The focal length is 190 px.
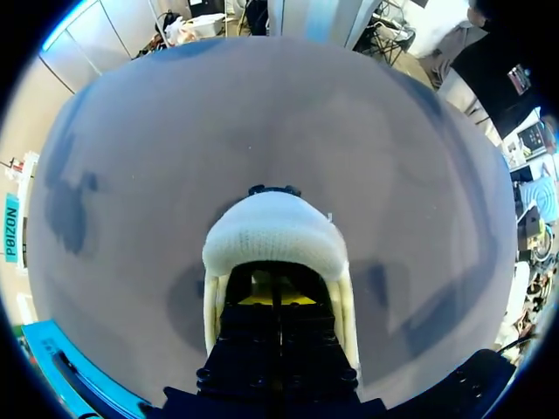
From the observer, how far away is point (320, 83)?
0.637 feet

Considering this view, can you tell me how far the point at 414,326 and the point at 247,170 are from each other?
27.3 cm

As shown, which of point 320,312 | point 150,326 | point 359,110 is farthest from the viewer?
point 359,110

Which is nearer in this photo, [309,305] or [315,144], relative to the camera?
[309,305]

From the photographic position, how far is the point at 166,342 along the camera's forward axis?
139mm

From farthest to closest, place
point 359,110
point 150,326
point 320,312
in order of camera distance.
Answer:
1. point 359,110
2. point 150,326
3. point 320,312

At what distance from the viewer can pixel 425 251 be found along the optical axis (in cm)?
16.7

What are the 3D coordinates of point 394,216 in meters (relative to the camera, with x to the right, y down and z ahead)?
(0.125, 0.003, 0.171)

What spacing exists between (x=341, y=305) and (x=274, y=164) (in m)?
0.138

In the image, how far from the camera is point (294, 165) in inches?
6.85

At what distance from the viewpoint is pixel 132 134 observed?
17.3 cm

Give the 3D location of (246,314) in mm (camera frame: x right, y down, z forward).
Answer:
(-14, 44, 71)

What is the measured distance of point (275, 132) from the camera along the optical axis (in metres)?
0.179

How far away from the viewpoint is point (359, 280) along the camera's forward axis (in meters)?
0.160

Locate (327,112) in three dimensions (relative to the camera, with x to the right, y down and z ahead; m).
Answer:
(0.057, -0.118, 0.186)

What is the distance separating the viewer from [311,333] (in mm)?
65

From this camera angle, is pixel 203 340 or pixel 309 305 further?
pixel 203 340

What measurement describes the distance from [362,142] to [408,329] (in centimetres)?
23.5

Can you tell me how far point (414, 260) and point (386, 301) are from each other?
2.27 inches

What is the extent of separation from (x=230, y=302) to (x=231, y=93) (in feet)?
0.719

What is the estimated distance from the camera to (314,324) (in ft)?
0.224

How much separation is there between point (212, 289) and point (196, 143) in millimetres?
158

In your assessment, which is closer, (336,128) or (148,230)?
(148,230)
